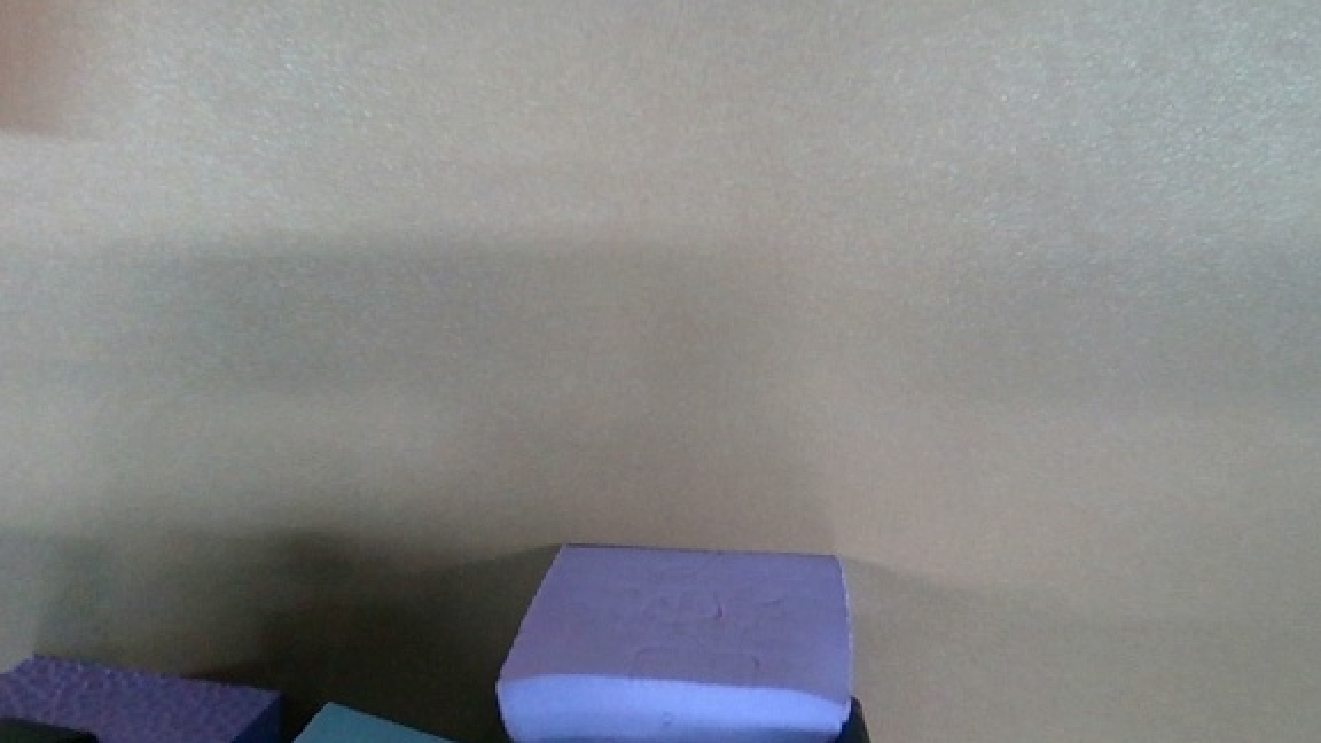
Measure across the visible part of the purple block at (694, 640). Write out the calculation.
Actual span ≈ 5.7 cm
Edges: (513, 645), (850, 637)
Apparent span = √((850 - 513)² + (645 - 637)²) = 337 px
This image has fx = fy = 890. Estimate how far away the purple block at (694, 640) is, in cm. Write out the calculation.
Depth = focal length × actual span / apparent span = 890 × 5.7 / 337 = 15.1 cm
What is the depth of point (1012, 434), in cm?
18.3
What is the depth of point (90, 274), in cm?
18.2
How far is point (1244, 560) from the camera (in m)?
0.188
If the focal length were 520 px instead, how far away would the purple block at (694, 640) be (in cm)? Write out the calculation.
Depth = focal length × actual span / apparent span = 520 × 5.7 / 337 = 8.8 cm
